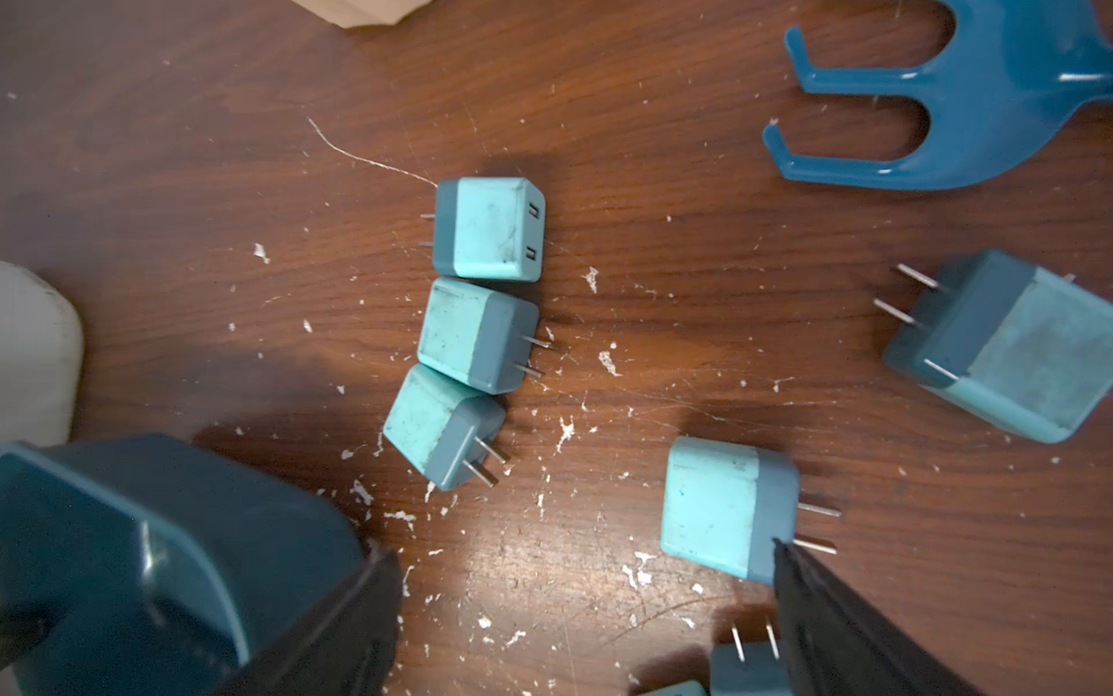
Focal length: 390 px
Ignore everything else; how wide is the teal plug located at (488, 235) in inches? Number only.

2.0

